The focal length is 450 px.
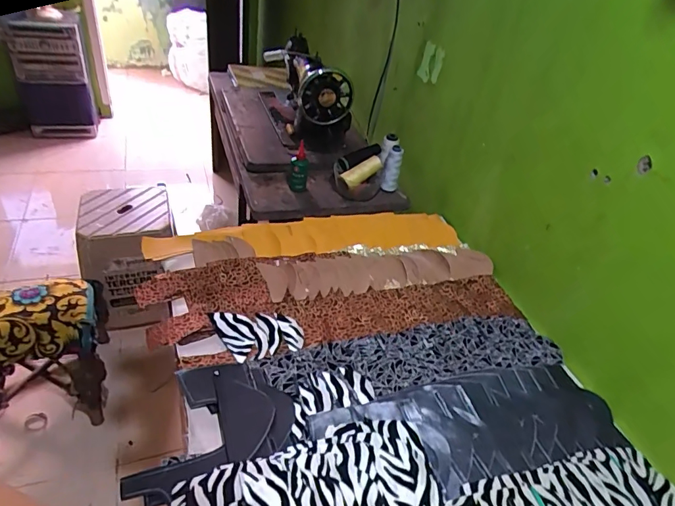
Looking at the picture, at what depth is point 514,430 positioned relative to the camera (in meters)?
0.627

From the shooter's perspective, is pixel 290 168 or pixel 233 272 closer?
pixel 233 272

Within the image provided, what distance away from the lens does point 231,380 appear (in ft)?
2.119

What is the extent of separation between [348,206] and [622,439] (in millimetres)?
703

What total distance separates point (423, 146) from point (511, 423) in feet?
2.457

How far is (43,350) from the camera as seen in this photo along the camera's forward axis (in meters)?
1.164

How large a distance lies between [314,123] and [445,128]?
34.3 cm

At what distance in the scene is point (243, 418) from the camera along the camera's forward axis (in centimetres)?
60.0

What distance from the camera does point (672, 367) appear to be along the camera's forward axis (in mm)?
617

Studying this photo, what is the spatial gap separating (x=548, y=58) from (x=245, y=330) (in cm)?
65.2

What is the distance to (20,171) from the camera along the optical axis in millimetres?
2377

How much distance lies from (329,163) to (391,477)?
85.2 centimetres

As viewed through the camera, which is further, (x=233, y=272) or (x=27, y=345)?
(x=27, y=345)

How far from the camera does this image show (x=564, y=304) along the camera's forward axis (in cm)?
77.6

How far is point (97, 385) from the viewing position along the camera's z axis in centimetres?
127.2

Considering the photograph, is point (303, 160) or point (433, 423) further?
point (303, 160)

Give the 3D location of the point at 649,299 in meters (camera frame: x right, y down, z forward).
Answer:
(0.435, 0.066, 0.633)

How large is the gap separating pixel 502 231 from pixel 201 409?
0.645 meters

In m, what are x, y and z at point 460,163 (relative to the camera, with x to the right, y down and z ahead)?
(0.277, -0.200, 1.019)

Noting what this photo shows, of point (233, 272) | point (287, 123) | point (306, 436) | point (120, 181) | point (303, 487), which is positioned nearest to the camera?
point (303, 487)

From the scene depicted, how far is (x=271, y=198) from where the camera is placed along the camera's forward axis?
3.702 ft

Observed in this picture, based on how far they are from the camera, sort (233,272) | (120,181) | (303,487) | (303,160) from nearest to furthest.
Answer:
(303,487)
(233,272)
(303,160)
(120,181)

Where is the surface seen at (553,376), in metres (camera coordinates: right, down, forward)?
(0.346, 0.199, 0.728)
